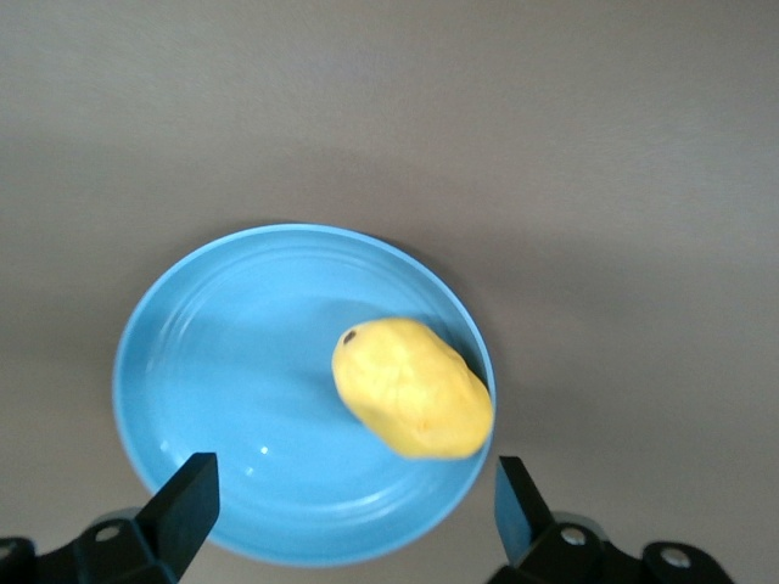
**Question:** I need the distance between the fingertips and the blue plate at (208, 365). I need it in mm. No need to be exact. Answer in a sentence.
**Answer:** Distance is 131 millimeters.

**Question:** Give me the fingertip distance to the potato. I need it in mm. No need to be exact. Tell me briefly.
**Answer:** 54 millimeters from the fingertips.

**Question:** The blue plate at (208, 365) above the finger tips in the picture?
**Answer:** Yes.

